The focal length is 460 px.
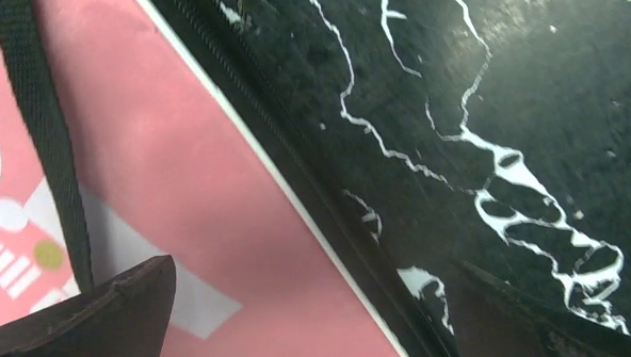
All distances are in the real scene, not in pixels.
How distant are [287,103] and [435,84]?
0.048 meters

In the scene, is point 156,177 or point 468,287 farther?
point 156,177

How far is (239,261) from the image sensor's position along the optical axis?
164 millimetres

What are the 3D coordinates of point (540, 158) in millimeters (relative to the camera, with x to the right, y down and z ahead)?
(79, -7, 161)

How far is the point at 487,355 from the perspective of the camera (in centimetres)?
10.9

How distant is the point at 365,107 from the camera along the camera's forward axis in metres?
0.155

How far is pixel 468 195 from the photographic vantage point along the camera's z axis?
0.168m

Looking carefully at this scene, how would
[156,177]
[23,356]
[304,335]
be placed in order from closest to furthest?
1. [23,356]
2. [156,177]
3. [304,335]

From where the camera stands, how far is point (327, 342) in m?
0.184

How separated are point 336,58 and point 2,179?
0.118 m

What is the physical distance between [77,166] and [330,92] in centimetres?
8.6

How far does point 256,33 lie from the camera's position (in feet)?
0.477

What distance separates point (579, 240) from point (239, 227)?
129mm

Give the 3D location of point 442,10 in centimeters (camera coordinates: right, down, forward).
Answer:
(3.8, -5.0, 14.1)

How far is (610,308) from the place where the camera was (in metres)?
0.191

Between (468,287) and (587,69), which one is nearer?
(468,287)

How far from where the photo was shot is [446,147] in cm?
16.1

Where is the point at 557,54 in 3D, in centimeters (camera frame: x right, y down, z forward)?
(7.5, -3.8, 14.5)

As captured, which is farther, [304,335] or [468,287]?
[304,335]

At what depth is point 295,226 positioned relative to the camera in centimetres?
15.9

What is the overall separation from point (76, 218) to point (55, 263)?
0.077 ft

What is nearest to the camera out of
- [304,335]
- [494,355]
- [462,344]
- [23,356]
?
[23,356]

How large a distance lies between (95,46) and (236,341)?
117 mm
